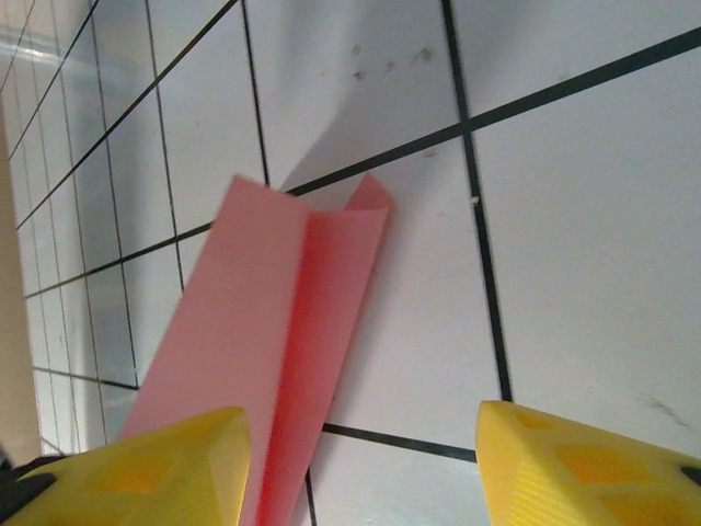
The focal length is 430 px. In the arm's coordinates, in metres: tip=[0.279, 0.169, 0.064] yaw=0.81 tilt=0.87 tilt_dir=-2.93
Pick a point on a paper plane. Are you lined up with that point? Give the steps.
Paper plane: at (297, 330)
Spot straight below the gripper: (481, 376)
Offset right in the image ≈ -0.082 m
Offset up in the image ≈ 0.006 m
Image right, in the arm's axes = (cos(yaw), sin(yaw)) = (cos(0.81), sin(0.81)) = (0.689, 0.724)
Image up, in the arm's axes = (-sin(yaw), cos(yaw)) = (-0.724, 0.689)
Move = offset right × image right + offset up × image up = -0.082 × (0.689, 0.724) + 0.006 × (-0.724, 0.689) = (-0.061, -0.055) m
Goal = tip + move = (0.279, 0.169) + (-0.061, -0.055) = (0.218, 0.114) m
Length of the move = √((-0.061)² + (-0.055)²) = 0.082 m
Lined up (within 0.02 m)? 0.082 ≥ 0.02, so no
